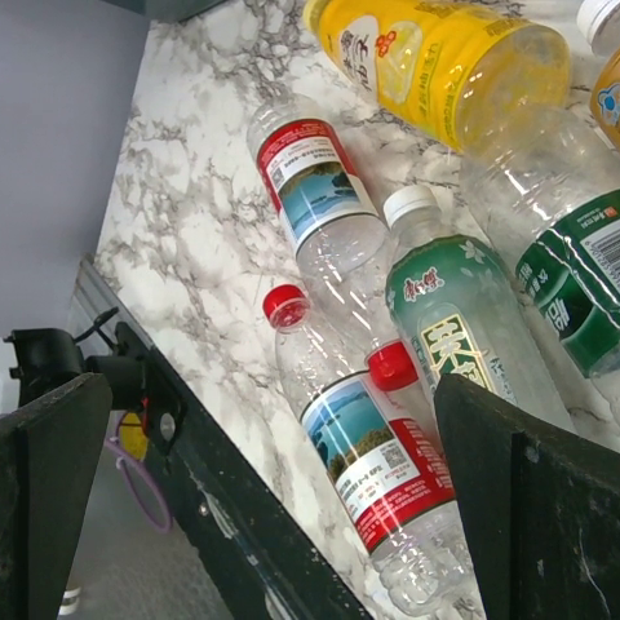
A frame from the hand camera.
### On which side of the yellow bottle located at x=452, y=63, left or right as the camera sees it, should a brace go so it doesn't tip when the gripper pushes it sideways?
right

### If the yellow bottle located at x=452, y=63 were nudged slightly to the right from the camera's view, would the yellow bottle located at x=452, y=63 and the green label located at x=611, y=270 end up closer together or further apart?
closer together

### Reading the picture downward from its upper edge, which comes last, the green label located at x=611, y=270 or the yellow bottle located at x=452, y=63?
the green label

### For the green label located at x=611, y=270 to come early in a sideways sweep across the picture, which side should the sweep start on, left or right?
right

